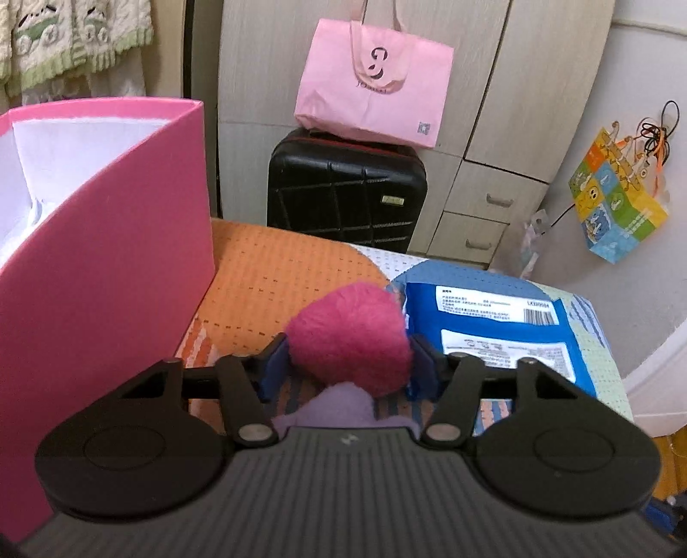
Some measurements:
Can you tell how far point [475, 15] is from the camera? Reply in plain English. Somewhere near 22.3 inches.
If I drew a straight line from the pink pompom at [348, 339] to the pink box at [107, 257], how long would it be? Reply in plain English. Just about 3.9 inches.
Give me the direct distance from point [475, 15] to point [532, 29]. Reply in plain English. Estimated: 6.7 inches.
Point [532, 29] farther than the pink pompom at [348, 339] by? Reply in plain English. Around 16.9 inches deeper.
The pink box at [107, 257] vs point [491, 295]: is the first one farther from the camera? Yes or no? No
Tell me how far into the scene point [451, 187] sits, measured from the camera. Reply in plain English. I'd estimate 36.4 inches.
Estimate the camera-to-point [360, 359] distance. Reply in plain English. Roughly 5.2 inches.
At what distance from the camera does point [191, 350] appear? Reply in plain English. 6.1 inches or so.
